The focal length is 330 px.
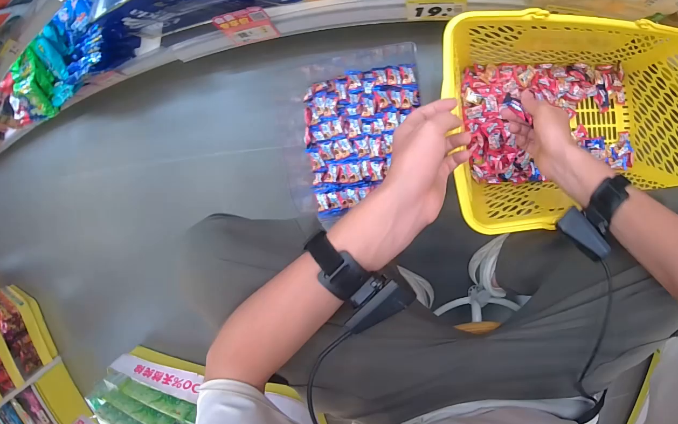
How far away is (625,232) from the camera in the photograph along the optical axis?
251 mm

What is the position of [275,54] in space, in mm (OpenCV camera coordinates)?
(-153, -330, 651)

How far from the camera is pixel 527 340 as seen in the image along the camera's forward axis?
12.90 inches

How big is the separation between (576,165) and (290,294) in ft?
1.08

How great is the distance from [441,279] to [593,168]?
1.463ft

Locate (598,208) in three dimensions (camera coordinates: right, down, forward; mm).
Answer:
(274, -2, 274)

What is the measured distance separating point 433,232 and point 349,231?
16.86 inches

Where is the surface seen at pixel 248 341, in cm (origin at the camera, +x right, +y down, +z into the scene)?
(-8.7, 11.5, 28.0)

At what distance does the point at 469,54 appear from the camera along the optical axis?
0.48 m

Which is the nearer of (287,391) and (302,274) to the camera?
(302,274)

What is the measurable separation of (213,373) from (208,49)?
2.038 feet

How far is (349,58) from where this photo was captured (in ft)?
1.91

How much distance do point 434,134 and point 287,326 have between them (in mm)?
218

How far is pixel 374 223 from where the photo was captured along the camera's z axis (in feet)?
0.91

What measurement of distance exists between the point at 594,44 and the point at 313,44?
549 mm

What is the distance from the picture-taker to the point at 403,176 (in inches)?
10.90

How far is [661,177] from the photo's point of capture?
15.29 inches

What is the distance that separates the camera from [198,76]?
2.400 ft

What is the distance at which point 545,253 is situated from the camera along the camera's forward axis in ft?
1.36
